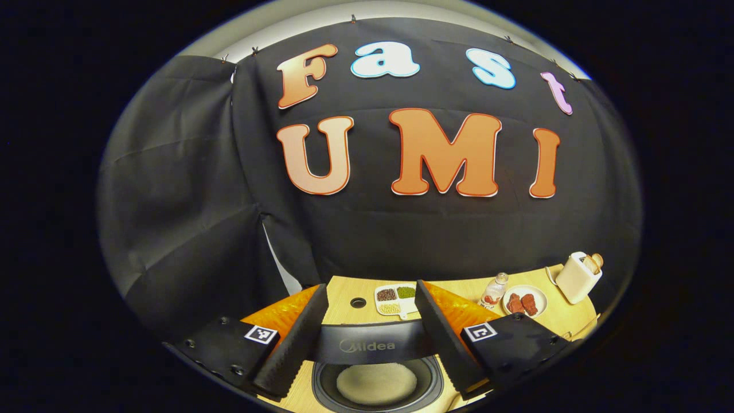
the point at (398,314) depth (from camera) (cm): 48
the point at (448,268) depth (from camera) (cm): 66
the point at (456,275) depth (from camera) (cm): 66
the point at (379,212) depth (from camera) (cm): 64
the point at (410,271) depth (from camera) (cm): 70
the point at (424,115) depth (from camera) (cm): 47
